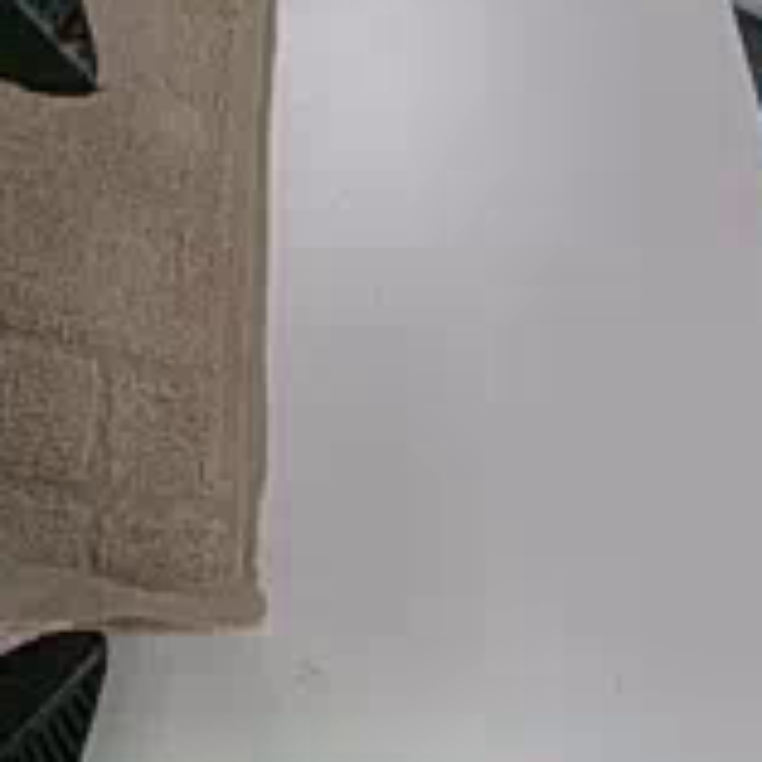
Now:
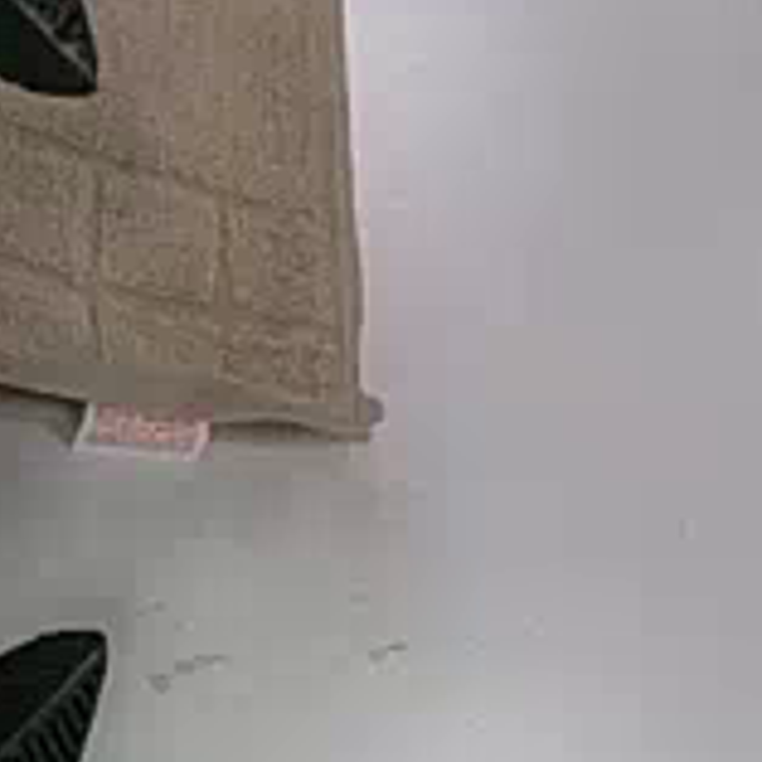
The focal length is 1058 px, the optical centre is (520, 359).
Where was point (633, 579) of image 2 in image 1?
[558, 753]
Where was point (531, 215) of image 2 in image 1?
[466, 352]
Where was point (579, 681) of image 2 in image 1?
out of view
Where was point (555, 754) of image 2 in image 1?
out of view
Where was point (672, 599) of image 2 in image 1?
out of view
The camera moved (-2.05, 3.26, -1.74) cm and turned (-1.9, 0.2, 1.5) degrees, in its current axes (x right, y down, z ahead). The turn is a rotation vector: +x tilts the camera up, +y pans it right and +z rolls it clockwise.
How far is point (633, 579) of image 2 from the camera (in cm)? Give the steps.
Match in image 1: (558, 753)
Lens distortion: small
Without the rotation = (558, 753) rotated by (1.9, -0.2, -1.5) degrees = (564, 712)
Disparity in y = 712 − 579 = 133 px
Pixels from centre = 712 − 359 = 353 px
Depth = (focal length × move down − pixels from centre × move ahead) / disparity = (1058 × 3.26 − 353 × (-1.74)) / 133 = (3449.08 − (-614.22)) / 133 = 4063.3 / 133 = 30.6 cm
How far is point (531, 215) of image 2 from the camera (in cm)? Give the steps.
Match in image 1: (466, 352)
Lens distortion: small
Without the rotation = (466, 352) rotated by (1.9, -0.2, -1.5) degrees = (462, 318)
Disparity in y = 318 − 215 = 103 px
Pixels from centre = 318 − 359 = -41 px
Depth = (focal length × move down − pixels from centre × move ahead) / disparity = (1058 × 3.26 − (-41) × (-1.74)) / 103 = (3449.08 − 71.34) / 103 = 3377.74 / 103 = 32.8 cm
